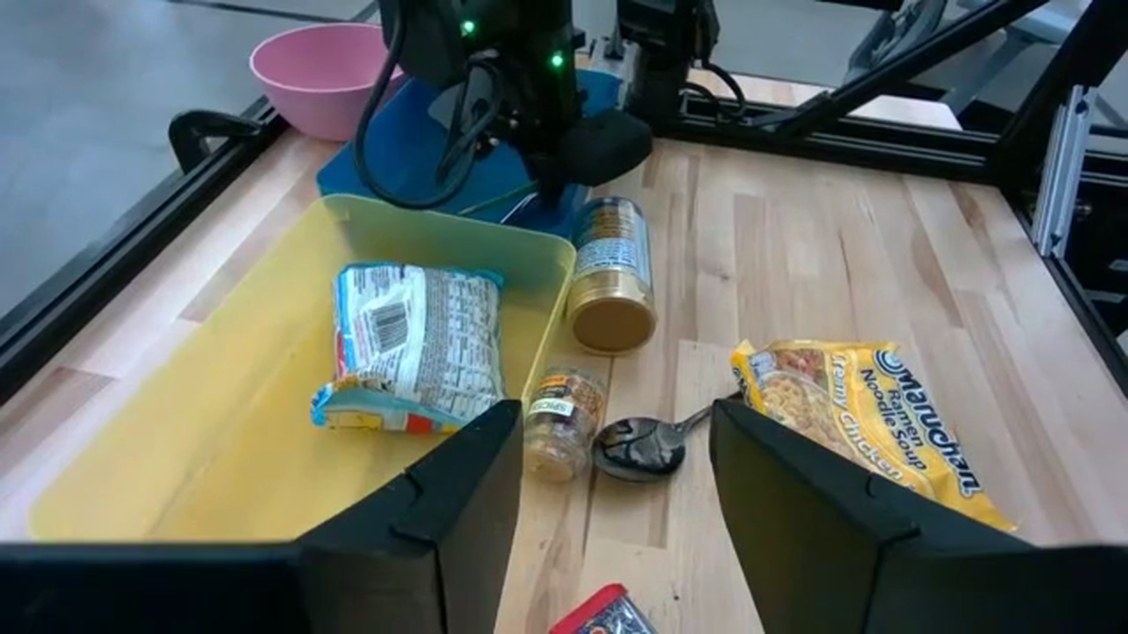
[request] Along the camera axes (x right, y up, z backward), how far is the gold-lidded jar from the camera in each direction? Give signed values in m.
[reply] (0.028, 0.033, -0.371)
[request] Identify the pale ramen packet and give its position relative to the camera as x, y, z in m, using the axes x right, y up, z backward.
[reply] (-0.084, -0.012, -0.323)
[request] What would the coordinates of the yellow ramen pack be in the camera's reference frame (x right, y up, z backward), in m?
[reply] (0.175, -0.061, -0.326)
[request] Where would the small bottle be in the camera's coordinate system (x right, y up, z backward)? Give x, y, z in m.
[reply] (-0.005, -0.054, -0.315)
